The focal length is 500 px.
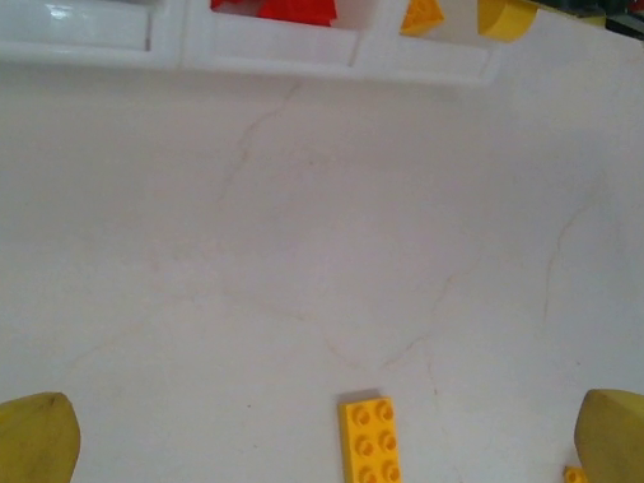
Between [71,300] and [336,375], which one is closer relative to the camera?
[71,300]

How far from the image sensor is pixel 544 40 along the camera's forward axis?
489 mm

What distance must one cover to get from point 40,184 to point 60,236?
0.026 metres

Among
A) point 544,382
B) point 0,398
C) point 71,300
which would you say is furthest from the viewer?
point 544,382

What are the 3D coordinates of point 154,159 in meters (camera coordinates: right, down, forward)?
(-0.087, -0.042, 0.258)

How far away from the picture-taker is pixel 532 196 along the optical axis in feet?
1.380

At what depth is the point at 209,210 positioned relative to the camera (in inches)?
10.52

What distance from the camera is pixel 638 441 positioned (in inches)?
3.06

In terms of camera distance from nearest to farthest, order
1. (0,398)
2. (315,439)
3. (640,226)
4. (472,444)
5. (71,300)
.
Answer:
(0,398)
(71,300)
(315,439)
(472,444)
(640,226)

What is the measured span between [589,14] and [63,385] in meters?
0.279

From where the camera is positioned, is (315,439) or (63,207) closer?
(63,207)

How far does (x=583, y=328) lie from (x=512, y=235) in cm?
10.5

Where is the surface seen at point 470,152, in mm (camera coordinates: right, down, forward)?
(116, -70, 391)

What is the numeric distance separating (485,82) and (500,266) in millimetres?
138

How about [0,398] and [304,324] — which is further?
[304,324]

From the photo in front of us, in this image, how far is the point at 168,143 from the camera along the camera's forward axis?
263 millimetres

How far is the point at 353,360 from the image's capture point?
294 mm

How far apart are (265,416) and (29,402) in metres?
0.185

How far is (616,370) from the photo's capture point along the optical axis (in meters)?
0.429

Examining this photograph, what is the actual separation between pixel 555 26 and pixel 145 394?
0.516 meters

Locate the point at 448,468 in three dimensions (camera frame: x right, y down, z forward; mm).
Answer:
(78, 140, 312)

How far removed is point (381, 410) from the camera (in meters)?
0.280

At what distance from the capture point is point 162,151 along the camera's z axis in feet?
0.856
